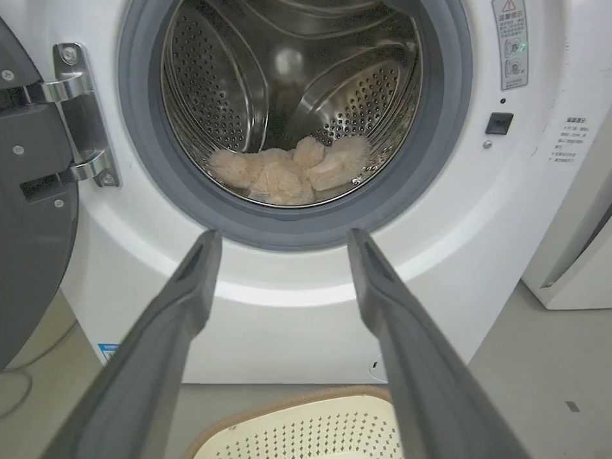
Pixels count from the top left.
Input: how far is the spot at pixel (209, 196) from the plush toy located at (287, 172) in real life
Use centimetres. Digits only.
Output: 13.7
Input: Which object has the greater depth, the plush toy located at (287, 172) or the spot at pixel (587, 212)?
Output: spot at pixel (587, 212)
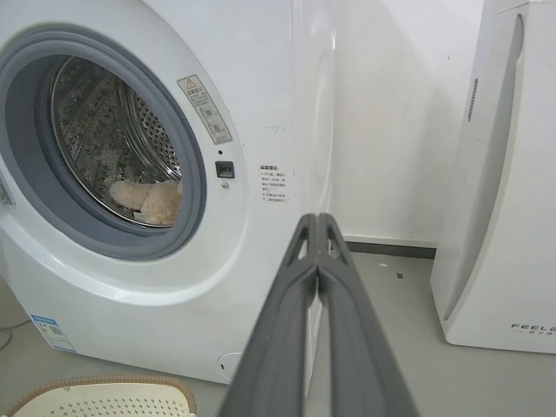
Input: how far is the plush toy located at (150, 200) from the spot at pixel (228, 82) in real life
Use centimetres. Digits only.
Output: 38.3
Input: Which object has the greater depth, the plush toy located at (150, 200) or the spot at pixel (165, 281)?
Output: plush toy located at (150, 200)
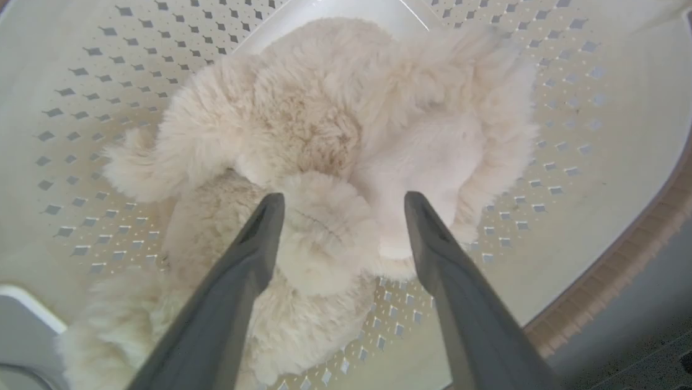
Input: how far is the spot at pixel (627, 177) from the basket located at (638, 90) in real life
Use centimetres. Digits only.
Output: 4.2
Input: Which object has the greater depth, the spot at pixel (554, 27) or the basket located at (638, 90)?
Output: spot at pixel (554, 27)
